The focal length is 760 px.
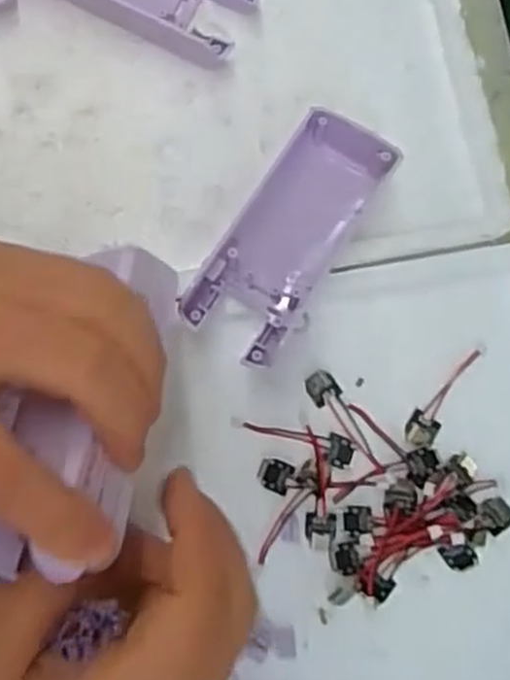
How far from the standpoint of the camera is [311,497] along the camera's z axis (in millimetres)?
330

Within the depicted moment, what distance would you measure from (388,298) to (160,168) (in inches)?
4.52

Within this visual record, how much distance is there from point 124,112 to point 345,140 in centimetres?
10.0

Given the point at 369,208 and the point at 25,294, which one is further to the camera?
the point at 369,208

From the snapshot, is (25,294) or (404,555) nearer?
(25,294)

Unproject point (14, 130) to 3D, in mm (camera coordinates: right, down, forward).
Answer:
(-108, -94, 320)

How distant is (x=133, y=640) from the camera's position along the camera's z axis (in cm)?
22.4

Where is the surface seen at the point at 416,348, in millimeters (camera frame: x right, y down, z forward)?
(68, 0, 341)

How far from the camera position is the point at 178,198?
329 mm

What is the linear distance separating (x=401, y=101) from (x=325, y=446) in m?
0.15

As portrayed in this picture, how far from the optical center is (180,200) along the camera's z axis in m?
0.33

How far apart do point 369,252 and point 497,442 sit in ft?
0.31

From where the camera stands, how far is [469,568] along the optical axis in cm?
34.1

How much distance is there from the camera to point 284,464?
33.0 cm

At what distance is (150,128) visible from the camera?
32.9cm

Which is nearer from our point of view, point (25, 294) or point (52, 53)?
point (25, 294)

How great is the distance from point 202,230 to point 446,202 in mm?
108

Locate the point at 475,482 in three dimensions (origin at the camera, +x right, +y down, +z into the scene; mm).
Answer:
(89, 55, 340)

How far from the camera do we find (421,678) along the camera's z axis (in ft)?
1.10

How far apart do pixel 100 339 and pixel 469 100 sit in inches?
8.43

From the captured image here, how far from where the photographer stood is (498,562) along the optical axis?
1.122 feet
